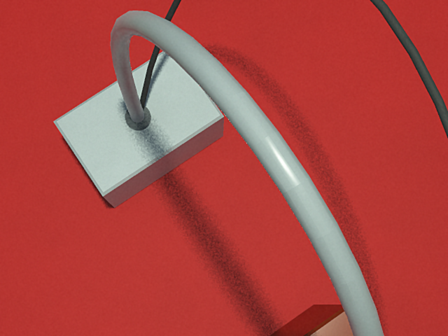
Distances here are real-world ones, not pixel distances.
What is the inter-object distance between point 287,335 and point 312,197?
0.939ft

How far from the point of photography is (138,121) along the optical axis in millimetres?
530

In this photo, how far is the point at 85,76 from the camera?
0.613 meters

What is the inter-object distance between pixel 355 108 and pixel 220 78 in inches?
15.55

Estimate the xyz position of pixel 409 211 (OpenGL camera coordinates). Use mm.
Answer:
(150, -35, -595)

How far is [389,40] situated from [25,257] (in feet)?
1.144

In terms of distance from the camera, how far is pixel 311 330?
1.409ft

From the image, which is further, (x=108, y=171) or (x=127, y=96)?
(x=108, y=171)

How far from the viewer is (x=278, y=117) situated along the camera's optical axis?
23.94 inches

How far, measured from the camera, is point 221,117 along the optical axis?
54.0cm

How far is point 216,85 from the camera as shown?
23.1 cm

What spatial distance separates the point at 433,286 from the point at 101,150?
0.923 ft

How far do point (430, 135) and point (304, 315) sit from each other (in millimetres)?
186

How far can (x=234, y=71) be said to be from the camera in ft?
2.018

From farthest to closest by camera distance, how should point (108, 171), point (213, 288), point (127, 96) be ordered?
point (213, 288)
point (108, 171)
point (127, 96)

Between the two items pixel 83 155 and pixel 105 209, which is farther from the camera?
pixel 105 209

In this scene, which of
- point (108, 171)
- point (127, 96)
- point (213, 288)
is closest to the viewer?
point (127, 96)

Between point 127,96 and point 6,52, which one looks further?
point 6,52

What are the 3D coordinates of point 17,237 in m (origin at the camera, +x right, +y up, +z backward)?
(-0.164, -0.056, -0.588)

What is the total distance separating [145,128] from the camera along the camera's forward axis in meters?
0.536

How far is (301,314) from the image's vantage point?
0.567 m

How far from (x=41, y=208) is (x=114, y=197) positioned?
0.075 m

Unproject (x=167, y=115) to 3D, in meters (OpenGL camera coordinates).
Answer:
(-0.041, 0.038, -0.538)
